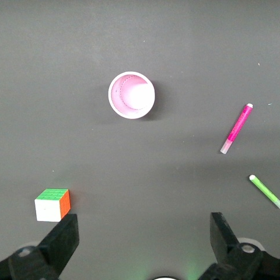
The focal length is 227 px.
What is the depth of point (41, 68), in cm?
52.0
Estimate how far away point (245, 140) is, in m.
0.56
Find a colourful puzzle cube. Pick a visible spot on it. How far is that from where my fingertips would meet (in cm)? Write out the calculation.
Where the fingertips would meet: at (144, 228), depth ≈ 16.4 cm
Colourful puzzle cube: at (53, 204), depth ≈ 54.8 cm
Ahead = object depth - fingertip depth = 54.8 - 16.4 = 38.4 cm
Right of the fingertips ≈ -24.8 cm
Down from the fingertips ≈ 8.9 cm
Total distance = sqrt(ahead^2 + right^2 + down^2) = sqrt(38.4^2 + (-24.8)^2 + 8.9^2) = 46.6 cm
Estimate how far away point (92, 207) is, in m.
0.61
